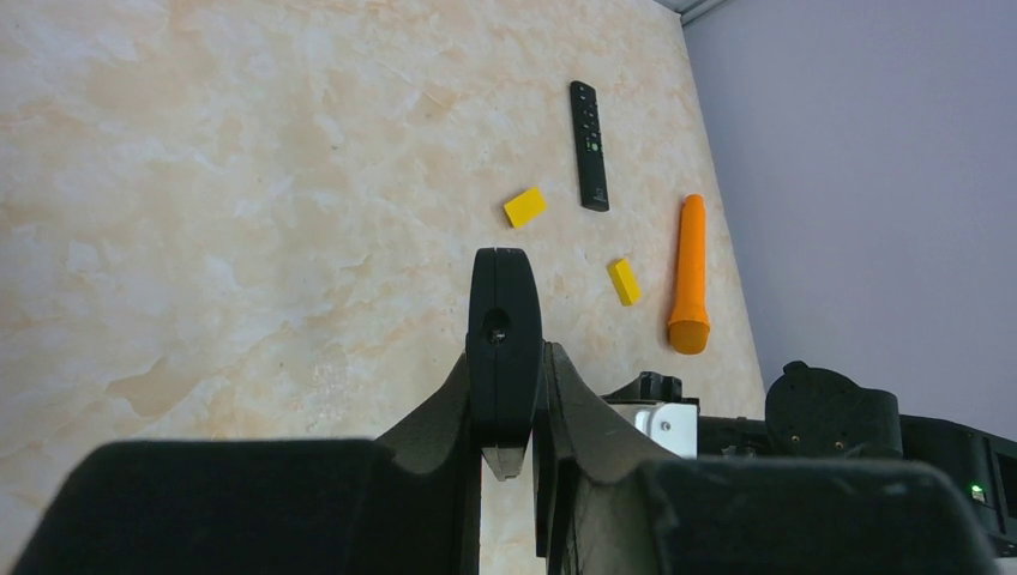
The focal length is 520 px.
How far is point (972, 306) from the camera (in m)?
0.665
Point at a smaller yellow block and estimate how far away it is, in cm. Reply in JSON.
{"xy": [528, 204], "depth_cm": 49.8}
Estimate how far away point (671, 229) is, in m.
0.702
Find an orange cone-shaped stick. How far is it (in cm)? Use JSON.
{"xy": [690, 322], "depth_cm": 62.1}
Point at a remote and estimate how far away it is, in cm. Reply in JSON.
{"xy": [584, 95], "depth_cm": 60.4}
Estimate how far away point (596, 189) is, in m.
0.581
